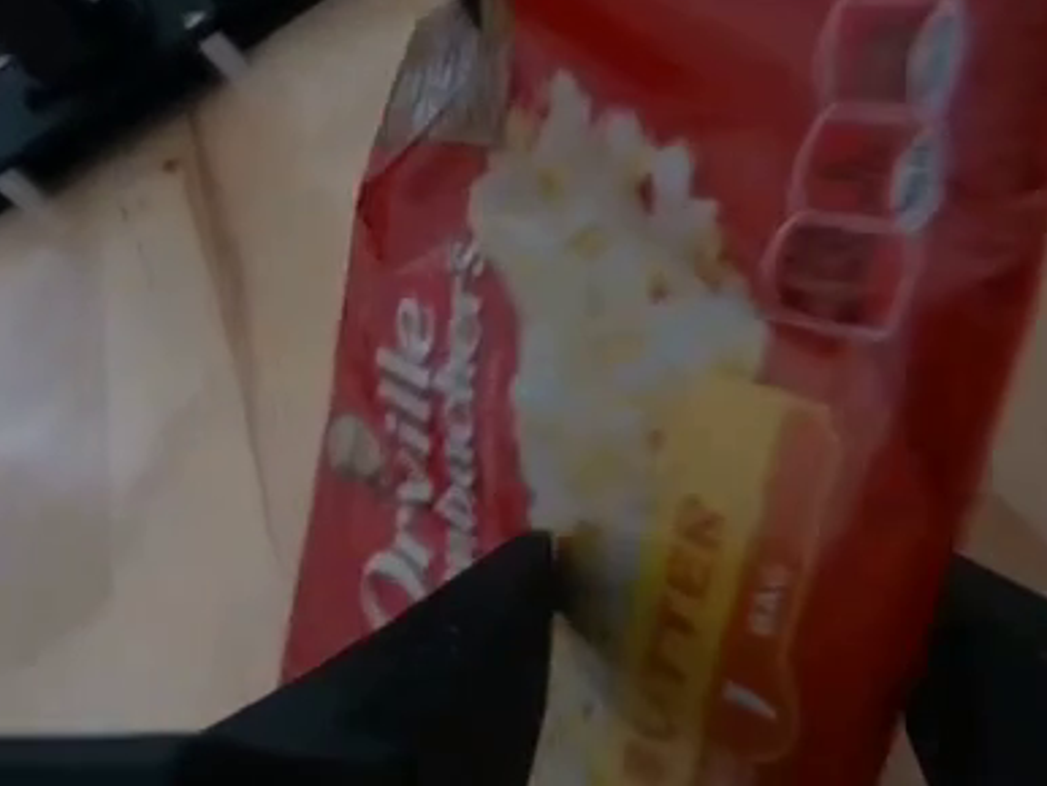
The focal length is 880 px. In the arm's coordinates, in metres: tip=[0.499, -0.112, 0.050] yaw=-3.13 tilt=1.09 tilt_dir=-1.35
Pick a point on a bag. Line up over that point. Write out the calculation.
Bag: pixel (701, 337)
Spot straight below the gripper: (733, 579)
Offset right in the image ≈ 0.007 m (as if seen from straight overhead; perspective puts the point's pixel left of the landing spot)
Offset up in the image ≈ 0.011 m
Image right, in the arm's axes = (cos(yaw), sin(yaw)) = (cos(-3.13), sin(-3.13)) = (-1.000, -0.012)
Image up, in the arm's axes = (-sin(yaw), cos(yaw)) = (0.012, -1.000)
Move = offset right × image right + offset up × image up = 0.007 × (-1.000, -0.012) + 0.011 × (0.012, -1.000) = (-0.007, -0.011) m
New position = tip + move = (0.499, -0.112) + (-0.007, -0.011) = (0.492, -0.123) m
Distance to move = √((-0.007)² + (-0.011)²) = 0.013 m
Lined up before the move (within 0.02 m)? 0.013 < 0.02, so yes
